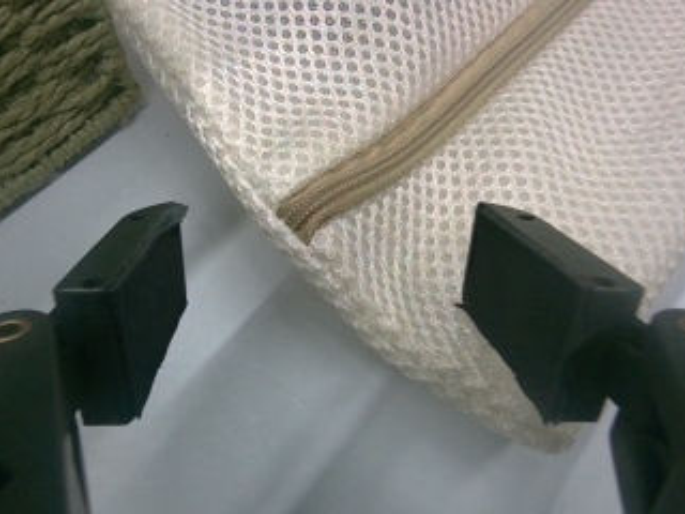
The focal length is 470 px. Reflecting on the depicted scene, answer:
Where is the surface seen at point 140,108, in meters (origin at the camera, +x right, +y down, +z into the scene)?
(-0.068, -0.050, 0.150)

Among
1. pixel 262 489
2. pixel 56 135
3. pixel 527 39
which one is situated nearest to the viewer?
pixel 262 489

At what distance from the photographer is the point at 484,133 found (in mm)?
146

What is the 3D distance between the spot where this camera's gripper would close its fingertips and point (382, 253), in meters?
0.018

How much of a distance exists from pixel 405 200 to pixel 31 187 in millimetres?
107

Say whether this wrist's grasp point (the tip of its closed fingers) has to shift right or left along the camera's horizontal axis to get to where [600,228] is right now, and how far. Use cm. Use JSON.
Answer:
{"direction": "right", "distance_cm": 7.5}

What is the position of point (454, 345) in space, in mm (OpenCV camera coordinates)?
(25, 20, 106)

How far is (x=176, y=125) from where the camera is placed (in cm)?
14.8

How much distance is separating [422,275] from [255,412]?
2.05 inches

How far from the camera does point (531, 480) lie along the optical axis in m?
0.109

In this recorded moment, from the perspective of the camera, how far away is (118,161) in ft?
0.457

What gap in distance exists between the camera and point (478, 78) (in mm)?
154

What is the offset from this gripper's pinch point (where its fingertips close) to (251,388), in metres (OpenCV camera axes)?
(-0.017, 0.037, 0.005)

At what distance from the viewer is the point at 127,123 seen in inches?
5.76

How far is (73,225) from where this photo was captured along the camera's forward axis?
0.420 ft

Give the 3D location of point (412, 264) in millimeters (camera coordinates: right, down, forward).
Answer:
(17, 2, 117)

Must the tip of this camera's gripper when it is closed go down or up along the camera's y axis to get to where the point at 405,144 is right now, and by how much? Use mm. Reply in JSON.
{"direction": "up", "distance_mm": 27}

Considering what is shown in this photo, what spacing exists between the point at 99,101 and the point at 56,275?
0.053 meters

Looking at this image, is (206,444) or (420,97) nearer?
(206,444)

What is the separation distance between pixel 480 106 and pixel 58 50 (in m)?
0.123

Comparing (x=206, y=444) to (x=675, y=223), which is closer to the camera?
(x=206, y=444)

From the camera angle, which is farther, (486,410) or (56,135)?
(56,135)

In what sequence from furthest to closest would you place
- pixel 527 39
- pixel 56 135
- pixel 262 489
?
pixel 527 39, pixel 56 135, pixel 262 489

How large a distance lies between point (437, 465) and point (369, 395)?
0.071 ft

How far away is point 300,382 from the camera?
114 mm

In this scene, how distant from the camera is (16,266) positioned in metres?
0.120

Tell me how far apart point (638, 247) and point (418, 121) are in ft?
0.224
